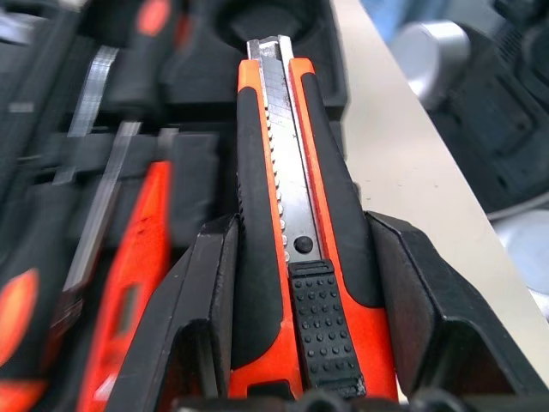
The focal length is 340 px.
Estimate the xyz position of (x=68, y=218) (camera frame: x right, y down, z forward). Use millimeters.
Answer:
(-78, 4, 127)

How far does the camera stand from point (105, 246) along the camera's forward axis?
0.125m

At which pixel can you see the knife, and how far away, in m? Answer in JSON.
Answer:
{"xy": [295, 240], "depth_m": 0.098}

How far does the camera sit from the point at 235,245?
0.305 ft

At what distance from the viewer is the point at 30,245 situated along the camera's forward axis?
11.9cm

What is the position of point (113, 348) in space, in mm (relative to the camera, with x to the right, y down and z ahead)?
(-46, 40, 96)

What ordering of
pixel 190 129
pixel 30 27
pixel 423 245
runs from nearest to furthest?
pixel 423 245 < pixel 190 129 < pixel 30 27

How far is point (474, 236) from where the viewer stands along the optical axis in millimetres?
129

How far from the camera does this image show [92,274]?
121mm

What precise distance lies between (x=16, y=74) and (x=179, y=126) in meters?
0.080

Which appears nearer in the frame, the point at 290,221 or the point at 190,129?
the point at 290,221

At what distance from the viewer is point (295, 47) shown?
0.507 ft

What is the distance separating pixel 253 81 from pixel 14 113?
0.105 meters

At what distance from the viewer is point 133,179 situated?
13.2 cm

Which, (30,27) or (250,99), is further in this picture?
(30,27)

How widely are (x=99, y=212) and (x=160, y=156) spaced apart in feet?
0.103

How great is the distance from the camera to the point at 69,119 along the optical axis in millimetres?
153
